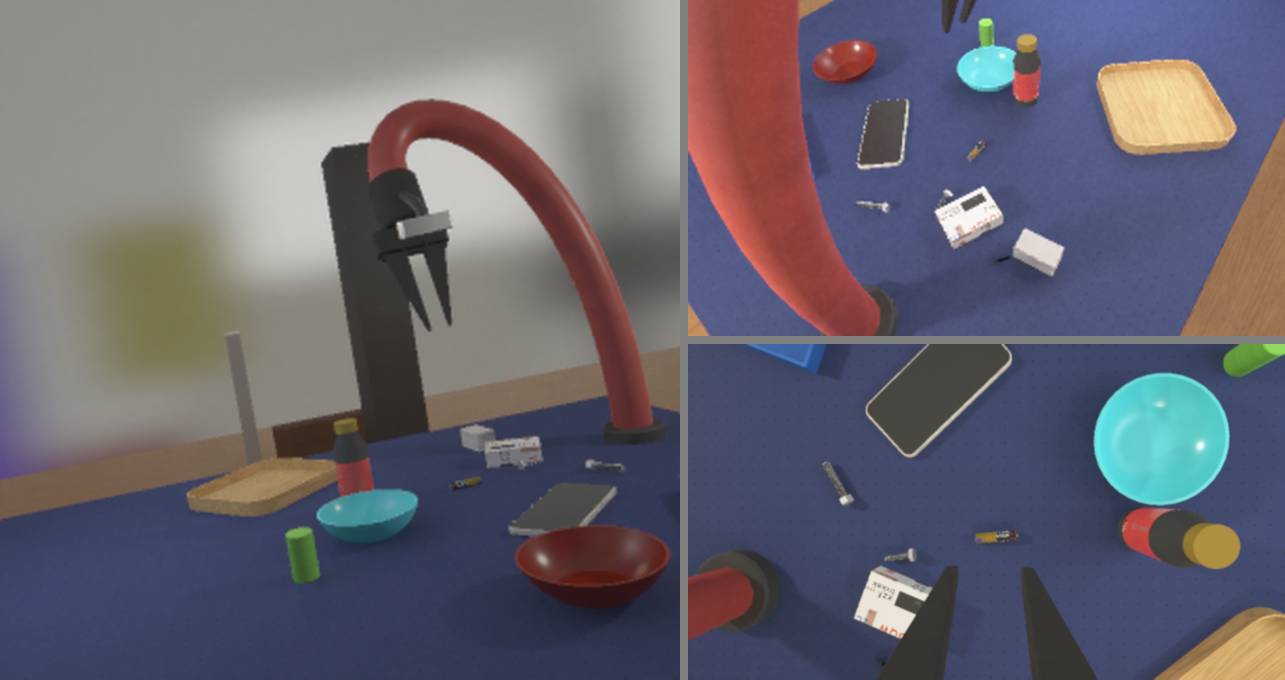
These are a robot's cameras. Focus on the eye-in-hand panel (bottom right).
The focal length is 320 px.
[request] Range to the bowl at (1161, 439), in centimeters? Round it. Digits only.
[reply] 33
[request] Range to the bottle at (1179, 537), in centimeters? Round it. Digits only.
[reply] 23
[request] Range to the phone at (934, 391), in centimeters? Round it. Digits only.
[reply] 34
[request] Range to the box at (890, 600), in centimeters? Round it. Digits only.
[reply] 33
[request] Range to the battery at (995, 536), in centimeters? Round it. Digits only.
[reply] 34
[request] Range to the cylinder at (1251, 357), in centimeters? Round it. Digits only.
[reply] 29
